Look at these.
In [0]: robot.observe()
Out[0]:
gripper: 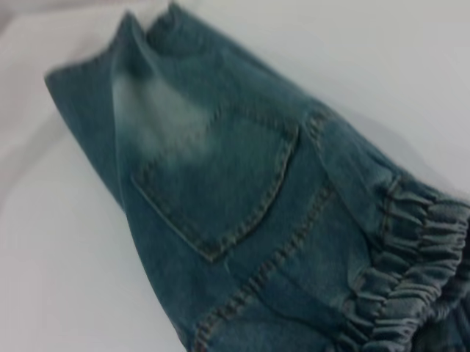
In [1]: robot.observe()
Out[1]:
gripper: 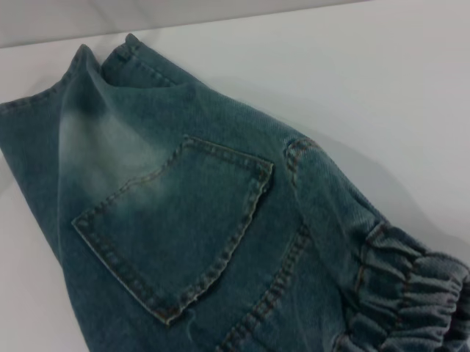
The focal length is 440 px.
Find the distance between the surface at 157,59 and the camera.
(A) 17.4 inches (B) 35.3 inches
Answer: (A) 17.4 inches
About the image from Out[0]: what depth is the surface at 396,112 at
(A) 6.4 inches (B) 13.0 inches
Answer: (B) 13.0 inches
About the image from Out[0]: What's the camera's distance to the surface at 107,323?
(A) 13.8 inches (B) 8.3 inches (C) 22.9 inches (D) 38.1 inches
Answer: (A) 13.8 inches
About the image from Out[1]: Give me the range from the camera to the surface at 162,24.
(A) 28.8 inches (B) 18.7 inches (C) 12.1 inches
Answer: (B) 18.7 inches
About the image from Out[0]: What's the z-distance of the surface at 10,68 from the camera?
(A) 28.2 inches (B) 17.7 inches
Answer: (A) 28.2 inches
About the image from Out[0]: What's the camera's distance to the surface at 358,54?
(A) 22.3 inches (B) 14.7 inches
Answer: (B) 14.7 inches
